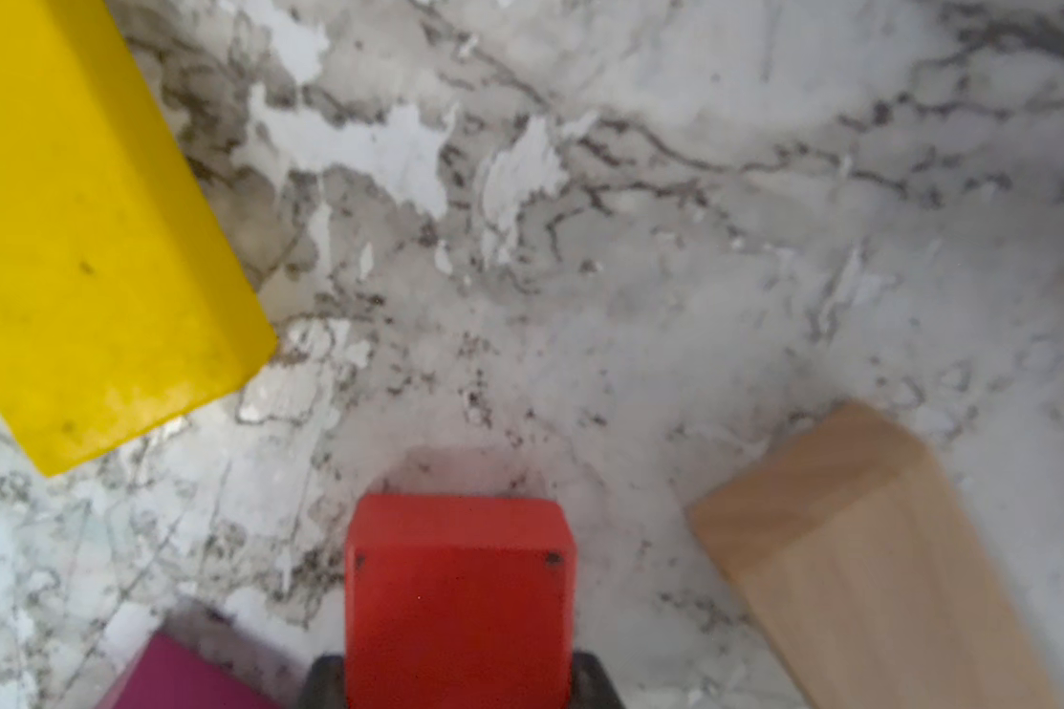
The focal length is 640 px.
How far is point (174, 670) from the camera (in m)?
0.098
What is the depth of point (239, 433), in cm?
9.2
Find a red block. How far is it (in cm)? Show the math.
Pixel: (456, 565)
Edges: (348, 702), (566, 702)
Size in the image = 566 − 348 = 218 px
Physical size ≈ 2.8 cm
Depth = focal length × physical size / size in the image = 640 × 2.8 / 218 = 8.2 cm
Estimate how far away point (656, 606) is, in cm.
10.2
